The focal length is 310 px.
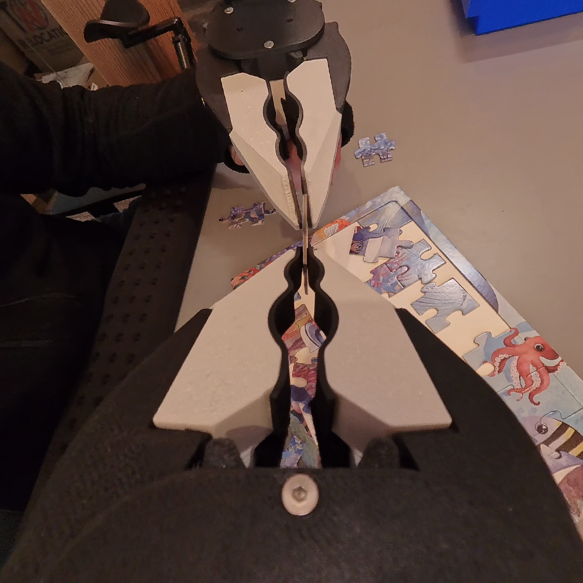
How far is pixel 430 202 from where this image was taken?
0.32 metres

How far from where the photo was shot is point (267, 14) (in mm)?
185

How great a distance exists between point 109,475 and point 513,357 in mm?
280

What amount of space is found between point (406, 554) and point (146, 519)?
0.04 metres

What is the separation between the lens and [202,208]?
0.41 m

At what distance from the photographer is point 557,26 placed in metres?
0.36

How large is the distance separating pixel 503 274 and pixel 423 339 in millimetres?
243

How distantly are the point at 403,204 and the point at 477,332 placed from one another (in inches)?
5.91

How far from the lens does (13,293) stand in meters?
0.30

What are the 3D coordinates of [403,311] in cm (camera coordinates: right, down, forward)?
(3.5, 0.6, 9.4)

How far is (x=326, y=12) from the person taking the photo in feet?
1.72

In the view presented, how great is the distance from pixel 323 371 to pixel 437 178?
0.33 metres

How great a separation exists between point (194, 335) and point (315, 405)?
0.21 meters

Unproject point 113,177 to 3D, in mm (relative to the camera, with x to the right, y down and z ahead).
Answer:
(-225, -147, 403)

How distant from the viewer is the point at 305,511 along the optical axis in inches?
2.14

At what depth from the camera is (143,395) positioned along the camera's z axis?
7.1cm

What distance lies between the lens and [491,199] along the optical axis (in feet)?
0.98

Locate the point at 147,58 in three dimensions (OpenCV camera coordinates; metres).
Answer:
(-0.301, -0.492, 0.649)
